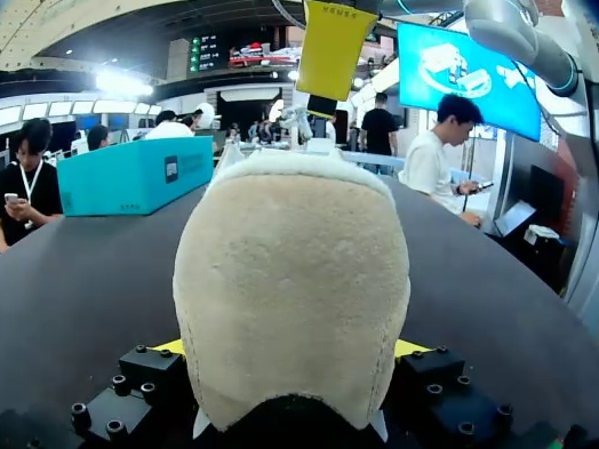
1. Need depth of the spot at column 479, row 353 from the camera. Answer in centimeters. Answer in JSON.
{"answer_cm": 12.6}
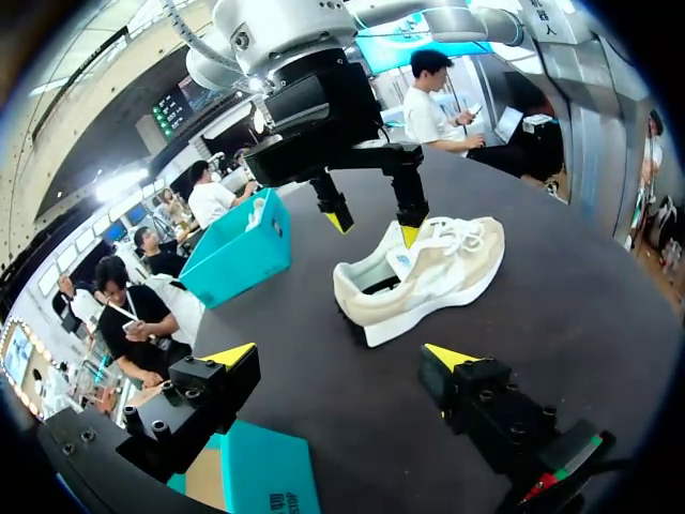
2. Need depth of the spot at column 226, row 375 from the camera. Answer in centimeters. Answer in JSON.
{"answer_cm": 7.3}
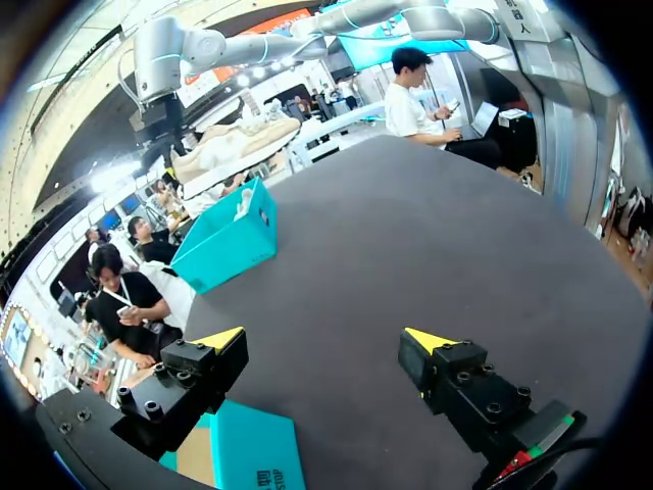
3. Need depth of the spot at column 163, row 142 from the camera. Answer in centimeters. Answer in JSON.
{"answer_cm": 30.4}
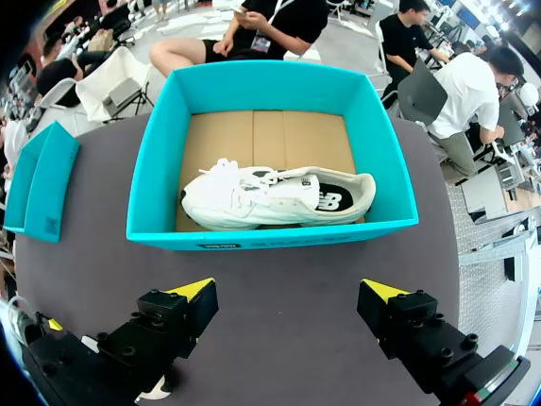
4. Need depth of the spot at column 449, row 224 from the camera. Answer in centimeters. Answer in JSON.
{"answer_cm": 36.5}
